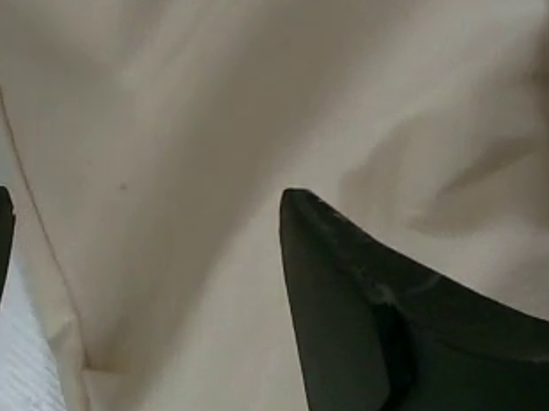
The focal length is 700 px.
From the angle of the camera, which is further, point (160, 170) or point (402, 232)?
point (402, 232)

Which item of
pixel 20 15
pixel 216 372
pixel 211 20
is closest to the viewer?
pixel 20 15

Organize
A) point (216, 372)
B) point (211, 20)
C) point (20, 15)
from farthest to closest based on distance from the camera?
1. point (216, 372)
2. point (211, 20)
3. point (20, 15)

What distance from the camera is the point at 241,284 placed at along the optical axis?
24.4 centimetres

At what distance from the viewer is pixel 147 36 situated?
0.707ft

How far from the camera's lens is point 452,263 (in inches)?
10.82

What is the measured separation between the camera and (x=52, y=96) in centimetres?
20.8

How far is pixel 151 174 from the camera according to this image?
22.7 cm

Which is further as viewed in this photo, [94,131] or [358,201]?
[358,201]

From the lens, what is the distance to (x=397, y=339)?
8.4 cm

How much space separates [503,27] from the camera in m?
0.260

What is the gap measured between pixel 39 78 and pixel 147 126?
0.126 ft

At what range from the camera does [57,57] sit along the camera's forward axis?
205mm

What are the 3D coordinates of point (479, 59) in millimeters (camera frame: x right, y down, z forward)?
(74, -54, 260)

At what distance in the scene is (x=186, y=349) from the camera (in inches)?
9.71

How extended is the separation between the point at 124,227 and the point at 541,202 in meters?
0.163

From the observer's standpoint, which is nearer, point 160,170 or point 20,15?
point 20,15

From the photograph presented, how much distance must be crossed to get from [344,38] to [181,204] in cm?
8.0

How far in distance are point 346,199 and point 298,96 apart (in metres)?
0.040

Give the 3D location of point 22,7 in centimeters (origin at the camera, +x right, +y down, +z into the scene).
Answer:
(-7.6, -5.9, 19.6)

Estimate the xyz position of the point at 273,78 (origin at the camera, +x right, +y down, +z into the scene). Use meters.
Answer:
(0.000, -0.043, 0.235)

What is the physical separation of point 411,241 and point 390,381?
185 millimetres

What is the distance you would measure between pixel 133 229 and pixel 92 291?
2.5 centimetres
